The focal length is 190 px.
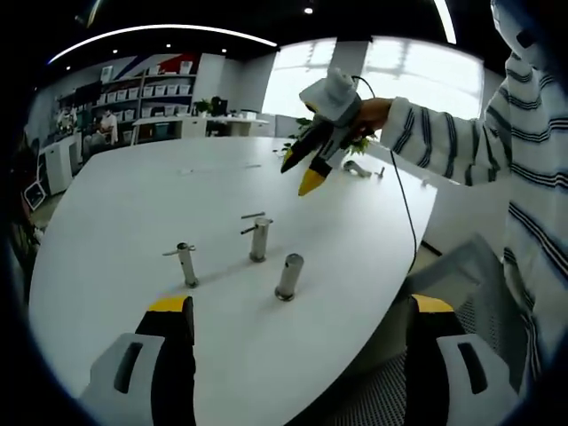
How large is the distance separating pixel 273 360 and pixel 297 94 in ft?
12.746

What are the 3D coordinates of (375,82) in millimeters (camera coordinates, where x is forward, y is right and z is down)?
(2005, 1137, -1936)

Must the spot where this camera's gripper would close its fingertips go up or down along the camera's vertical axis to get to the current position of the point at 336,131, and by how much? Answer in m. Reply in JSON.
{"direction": "up", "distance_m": 0.186}

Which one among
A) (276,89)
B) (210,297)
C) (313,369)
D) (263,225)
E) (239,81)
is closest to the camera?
(313,369)

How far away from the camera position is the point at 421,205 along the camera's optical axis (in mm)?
764

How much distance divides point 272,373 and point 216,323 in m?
0.082

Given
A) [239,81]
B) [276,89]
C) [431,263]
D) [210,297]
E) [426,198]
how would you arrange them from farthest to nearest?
[239,81] > [276,89] > [426,198] > [431,263] > [210,297]

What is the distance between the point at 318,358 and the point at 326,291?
10.2cm

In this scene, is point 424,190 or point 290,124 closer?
point 424,190

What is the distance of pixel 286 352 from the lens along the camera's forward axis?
0.161 meters

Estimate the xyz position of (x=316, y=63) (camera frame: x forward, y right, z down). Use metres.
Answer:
(2.606, 0.366, -2.842)

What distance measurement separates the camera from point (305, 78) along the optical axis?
9.410ft

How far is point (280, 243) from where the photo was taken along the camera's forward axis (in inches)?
12.54

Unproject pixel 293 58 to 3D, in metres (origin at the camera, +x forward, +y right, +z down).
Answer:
(2.916, -0.070, -3.357)

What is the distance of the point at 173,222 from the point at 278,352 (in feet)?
0.918

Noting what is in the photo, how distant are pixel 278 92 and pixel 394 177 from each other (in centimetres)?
347.4

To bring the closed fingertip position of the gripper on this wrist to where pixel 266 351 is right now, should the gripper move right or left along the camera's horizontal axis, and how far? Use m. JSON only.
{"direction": "left", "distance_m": 0.035}

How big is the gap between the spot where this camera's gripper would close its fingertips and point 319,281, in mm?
155

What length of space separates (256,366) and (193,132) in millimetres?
3045

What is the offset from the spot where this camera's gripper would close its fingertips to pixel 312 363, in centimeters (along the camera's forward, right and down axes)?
(3.9, 1.4, 9.7)

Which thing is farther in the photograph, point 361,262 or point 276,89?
point 276,89

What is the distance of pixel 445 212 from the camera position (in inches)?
69.68

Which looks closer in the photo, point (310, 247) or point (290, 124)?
point (310, 247)

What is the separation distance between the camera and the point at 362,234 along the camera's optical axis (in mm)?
404

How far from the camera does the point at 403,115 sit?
220mm

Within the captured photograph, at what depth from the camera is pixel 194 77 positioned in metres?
3.359

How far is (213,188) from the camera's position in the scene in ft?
1.431
